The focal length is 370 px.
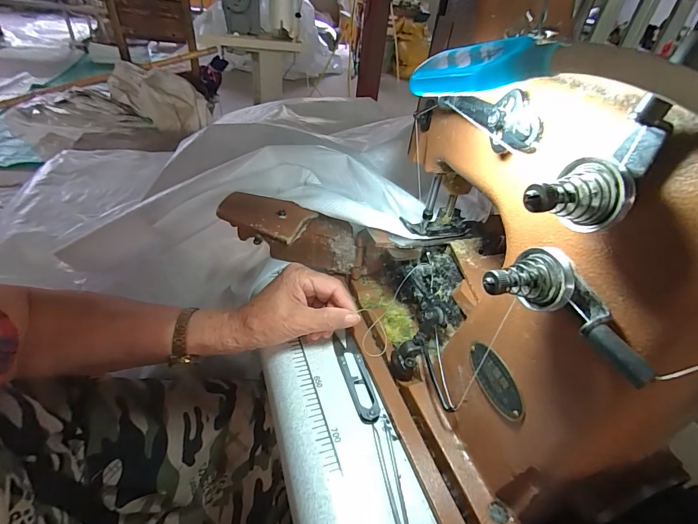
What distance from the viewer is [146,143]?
134.1 centimetres

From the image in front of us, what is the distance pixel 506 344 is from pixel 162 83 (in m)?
1.850

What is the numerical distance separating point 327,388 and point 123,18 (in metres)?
2.140

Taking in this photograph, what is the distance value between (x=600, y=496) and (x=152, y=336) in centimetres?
35.5

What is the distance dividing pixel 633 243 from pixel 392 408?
0.745ft

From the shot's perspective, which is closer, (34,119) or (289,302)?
(289,302)

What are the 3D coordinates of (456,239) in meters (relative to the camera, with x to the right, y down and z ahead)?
(0.108, -0.023, 0.369)

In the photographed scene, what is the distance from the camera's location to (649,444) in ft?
0.701

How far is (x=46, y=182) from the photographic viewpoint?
101.9 cm

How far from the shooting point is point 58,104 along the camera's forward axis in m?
1.479

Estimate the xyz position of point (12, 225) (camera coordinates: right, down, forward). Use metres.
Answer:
(-0.784, -0.085, 0.859)

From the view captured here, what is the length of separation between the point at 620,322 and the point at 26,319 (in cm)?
43.7

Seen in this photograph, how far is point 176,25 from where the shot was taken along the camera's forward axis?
5.886 feet

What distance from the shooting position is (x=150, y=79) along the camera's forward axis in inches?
63.42

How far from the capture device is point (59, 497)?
1.101ft

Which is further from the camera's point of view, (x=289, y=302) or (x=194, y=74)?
(x=194, y=74)

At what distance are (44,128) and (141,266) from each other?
1.527m

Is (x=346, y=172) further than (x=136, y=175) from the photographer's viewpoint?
No

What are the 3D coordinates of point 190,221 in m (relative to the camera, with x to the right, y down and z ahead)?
(-0.185, -0.047, 0.430)

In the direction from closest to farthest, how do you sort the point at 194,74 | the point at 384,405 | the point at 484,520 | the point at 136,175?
the point at 484,520
the point at 384,405
the point at 136,175
the point at 194,74

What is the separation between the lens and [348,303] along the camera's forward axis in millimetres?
352

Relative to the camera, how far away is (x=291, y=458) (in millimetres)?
289

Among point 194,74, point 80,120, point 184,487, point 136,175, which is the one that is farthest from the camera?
point 194,74
